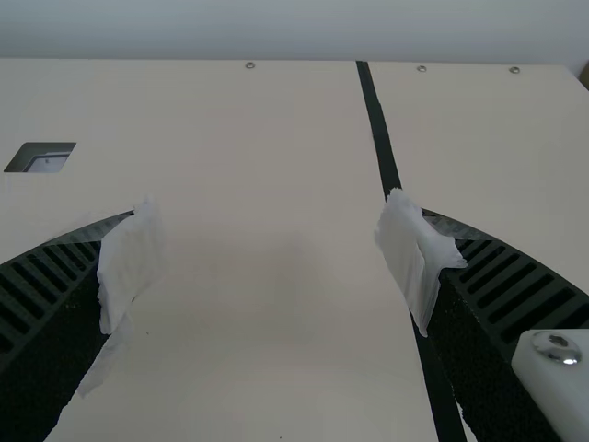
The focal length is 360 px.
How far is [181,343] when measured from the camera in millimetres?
275

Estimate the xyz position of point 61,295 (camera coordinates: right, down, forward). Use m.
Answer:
(-0.049, 0.015, 0.074)

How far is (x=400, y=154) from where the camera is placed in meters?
0.41

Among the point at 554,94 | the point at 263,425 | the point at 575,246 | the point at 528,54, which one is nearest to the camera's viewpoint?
the point at 263,425

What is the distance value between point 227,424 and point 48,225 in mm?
256

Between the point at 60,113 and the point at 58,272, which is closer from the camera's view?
the point at 58,272

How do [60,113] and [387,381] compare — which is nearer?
[387,381]

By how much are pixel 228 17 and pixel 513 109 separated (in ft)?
1.40

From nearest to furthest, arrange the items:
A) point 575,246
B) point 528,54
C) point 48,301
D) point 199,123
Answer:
1. point 48,301
2. point 575,246
3. point 199,123
4. point 528,54

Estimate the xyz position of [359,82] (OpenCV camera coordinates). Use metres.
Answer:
(0.090, -0.195, 0.508)

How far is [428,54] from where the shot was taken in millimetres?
576

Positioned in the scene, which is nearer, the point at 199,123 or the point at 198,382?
the point at 198,382

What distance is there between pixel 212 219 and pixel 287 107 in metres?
0.20

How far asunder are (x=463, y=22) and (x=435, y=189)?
0.33 metres

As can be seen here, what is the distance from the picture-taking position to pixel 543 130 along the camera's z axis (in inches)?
17.57

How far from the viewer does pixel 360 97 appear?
48.5 cm

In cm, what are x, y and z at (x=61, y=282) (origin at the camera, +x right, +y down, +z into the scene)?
(-5.0, 1.3, 7.7)

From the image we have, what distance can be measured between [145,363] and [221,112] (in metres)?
0.31

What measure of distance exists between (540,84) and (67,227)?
62.7 centimetres

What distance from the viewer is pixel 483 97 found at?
19.27 inches

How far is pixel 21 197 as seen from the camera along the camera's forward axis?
0.37 meters

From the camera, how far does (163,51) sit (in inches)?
22.74

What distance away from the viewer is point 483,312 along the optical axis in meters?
0.07
